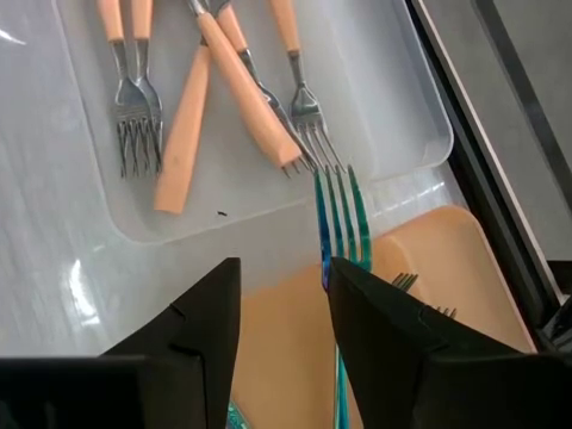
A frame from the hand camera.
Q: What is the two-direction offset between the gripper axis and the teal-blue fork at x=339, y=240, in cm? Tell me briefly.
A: It's 2.9 cm to the right and 2.3 cm down.
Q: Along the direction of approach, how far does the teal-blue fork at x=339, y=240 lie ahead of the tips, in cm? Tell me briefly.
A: Looks like 7.8 cm.
